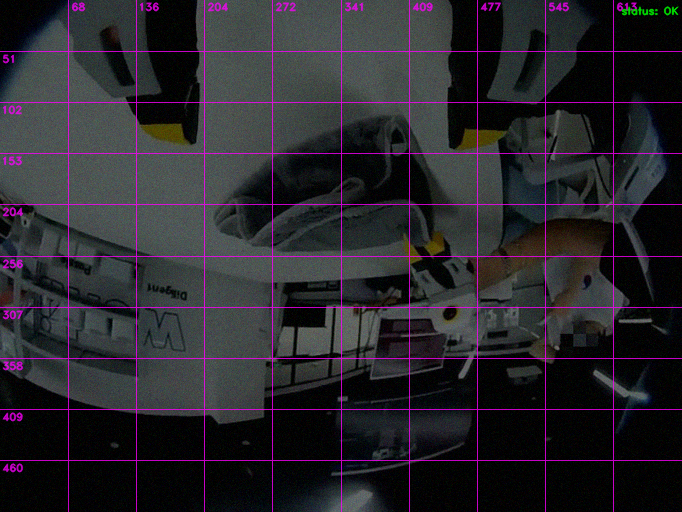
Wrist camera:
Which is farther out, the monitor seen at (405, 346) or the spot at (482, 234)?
the monitor seen at (405, 346)
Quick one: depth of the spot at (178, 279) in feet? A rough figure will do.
about 7 feet
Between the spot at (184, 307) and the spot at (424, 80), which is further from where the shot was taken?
the spot at (184, 307)
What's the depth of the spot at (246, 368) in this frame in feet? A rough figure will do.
about 8 feet
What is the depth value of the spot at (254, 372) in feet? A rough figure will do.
about 8 feet
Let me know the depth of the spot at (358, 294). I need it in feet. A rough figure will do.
about 8 feet
